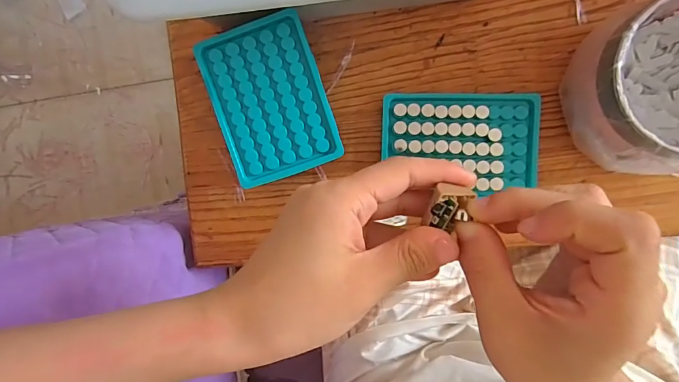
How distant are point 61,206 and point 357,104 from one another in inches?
37.24

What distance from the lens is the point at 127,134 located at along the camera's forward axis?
95.0 cm

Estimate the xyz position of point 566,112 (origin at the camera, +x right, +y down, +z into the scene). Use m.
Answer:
(0.191, -0.066, 0.350)

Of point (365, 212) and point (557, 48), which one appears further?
point (557, 48)

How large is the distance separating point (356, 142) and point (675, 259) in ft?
0.99

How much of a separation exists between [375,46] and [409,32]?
3.3 centimetres

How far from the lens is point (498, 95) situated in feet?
1.18

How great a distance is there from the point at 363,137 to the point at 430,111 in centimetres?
6.5

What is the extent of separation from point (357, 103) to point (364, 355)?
0.782ft

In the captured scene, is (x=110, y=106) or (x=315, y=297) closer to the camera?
(x=315, y=297)

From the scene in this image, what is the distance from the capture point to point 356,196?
17.2 cm

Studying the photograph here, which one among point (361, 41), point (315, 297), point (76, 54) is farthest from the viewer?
point (76, 54)

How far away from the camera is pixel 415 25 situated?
0.37 metres

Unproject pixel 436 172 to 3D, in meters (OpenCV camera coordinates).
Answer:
(0.043, -0.009, 0.182)

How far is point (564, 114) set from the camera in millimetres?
354

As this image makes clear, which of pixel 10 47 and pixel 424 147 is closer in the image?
pixel 424 147

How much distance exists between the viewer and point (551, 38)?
0.36 meters

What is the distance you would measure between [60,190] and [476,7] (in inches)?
40.24

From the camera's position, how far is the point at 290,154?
35.2cm

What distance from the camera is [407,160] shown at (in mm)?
182

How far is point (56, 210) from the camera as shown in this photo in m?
0.98

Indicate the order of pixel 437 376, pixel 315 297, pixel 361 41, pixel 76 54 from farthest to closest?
1. pixel 76 54
2. pixel 361 41
3. pixel 437 376
4. pixel 315 297

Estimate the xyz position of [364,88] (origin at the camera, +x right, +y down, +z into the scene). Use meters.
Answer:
(0.023, -0.097, 0.378)
